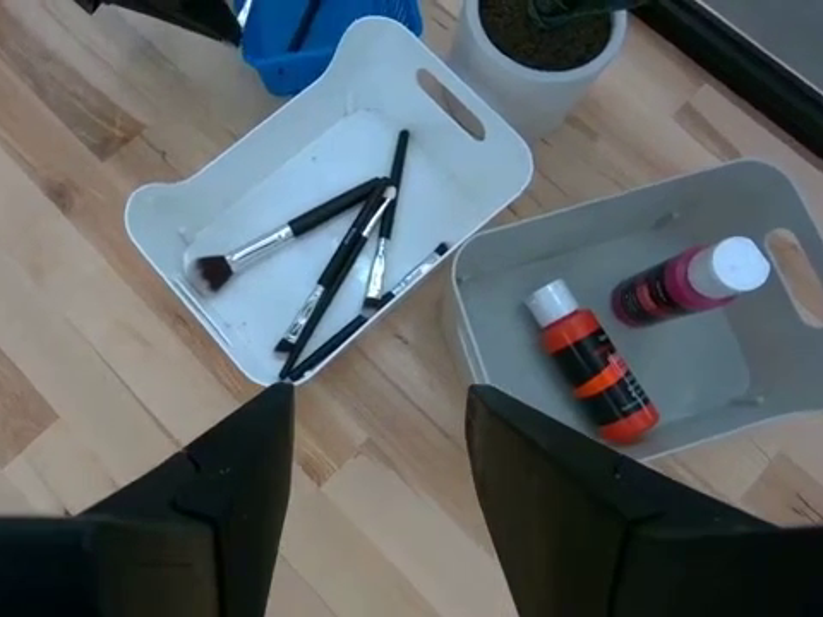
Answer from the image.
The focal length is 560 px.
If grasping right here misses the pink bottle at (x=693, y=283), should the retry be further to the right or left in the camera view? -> right
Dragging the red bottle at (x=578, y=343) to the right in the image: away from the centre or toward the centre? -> away from the centre
